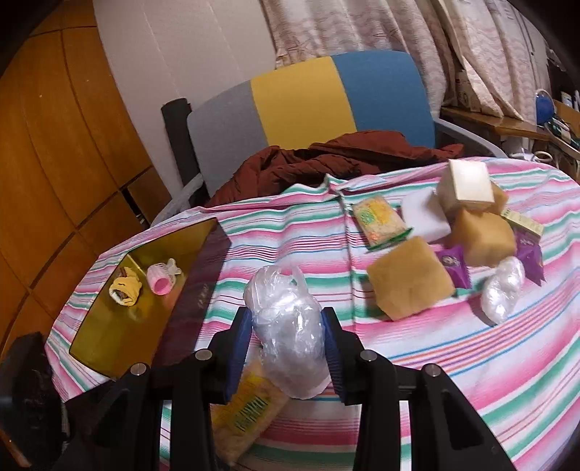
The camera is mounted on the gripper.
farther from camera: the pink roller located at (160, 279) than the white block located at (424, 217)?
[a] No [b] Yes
[b]
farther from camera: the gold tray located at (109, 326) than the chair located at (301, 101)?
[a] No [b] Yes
[a]
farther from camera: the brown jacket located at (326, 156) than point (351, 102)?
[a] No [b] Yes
[a]
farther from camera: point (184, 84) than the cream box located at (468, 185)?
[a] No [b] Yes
[b]
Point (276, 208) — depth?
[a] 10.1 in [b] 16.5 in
[b]
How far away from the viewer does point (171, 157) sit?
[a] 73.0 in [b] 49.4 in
[b]
